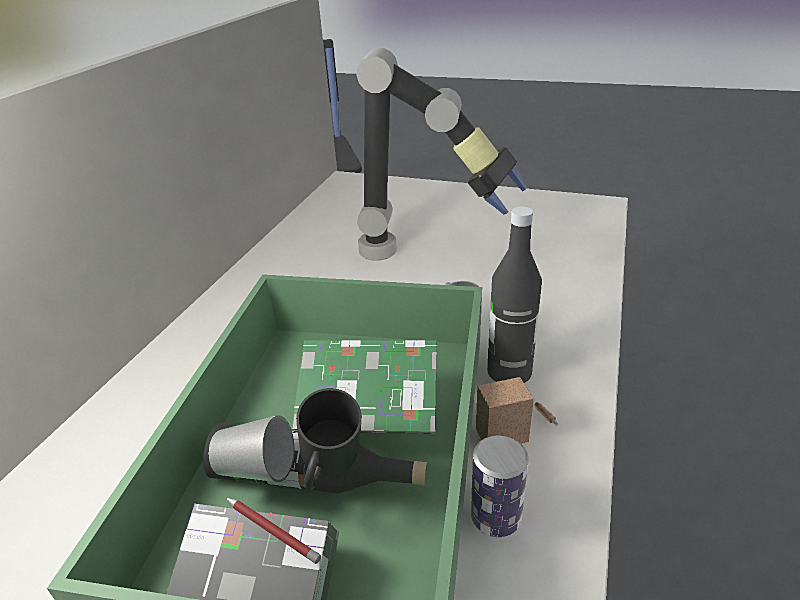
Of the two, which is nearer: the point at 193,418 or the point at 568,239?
the point at 193,418

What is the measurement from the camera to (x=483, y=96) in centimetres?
458.6

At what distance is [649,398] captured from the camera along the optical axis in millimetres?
1815

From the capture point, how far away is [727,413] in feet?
5.741

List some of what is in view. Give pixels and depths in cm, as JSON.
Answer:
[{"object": "bottle", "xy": [514, 305], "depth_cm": 88.9}, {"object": "cup", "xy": [247, 450], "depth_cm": 71.6}]

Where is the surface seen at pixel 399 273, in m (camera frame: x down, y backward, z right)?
(-0.058, -1.288, -0.001)

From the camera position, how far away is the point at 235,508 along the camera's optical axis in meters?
0.684

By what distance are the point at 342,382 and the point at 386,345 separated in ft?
0.278

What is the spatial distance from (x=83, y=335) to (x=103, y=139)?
0.320 metres

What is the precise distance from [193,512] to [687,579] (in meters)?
1.171

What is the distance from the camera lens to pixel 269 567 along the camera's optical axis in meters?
0.648

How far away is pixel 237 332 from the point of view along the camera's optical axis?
962mm

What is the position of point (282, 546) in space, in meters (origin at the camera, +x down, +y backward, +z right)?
(0.276, -0.659, -0.131)

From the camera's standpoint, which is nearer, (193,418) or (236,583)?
(236,583)

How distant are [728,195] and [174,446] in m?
3.005

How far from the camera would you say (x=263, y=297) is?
105.9 centimetres

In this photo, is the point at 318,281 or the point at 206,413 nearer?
the point at 206,413

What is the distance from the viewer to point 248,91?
1.303 metres
